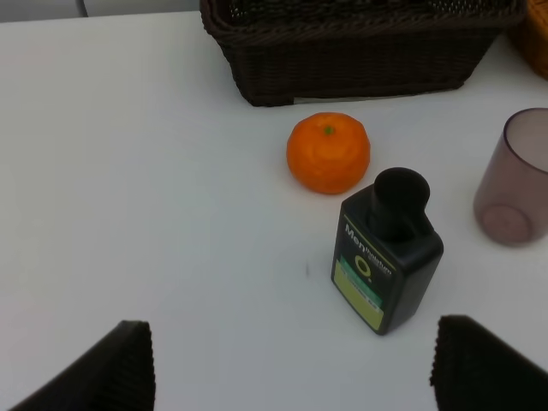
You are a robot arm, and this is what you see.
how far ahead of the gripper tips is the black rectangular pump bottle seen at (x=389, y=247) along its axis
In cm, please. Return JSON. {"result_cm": 17.8}
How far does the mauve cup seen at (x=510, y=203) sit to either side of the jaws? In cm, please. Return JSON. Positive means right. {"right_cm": 17.1}
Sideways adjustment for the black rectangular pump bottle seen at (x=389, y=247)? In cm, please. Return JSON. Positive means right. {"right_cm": 6.5}
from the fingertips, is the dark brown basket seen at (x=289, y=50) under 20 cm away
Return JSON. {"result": false}
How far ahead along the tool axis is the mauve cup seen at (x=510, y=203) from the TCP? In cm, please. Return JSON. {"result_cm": 25.8}
